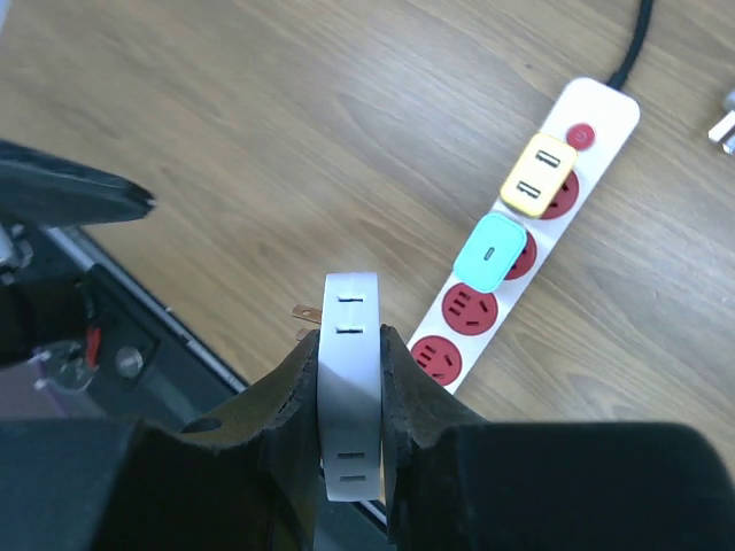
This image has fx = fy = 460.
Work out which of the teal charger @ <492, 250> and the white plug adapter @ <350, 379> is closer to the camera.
white plug adapter

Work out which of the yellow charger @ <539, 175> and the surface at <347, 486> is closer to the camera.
surface at <347, 486>

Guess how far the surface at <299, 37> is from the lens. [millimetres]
339

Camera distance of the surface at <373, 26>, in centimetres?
32.1

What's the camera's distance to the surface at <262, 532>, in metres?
0.067

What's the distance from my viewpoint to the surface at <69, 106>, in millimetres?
413

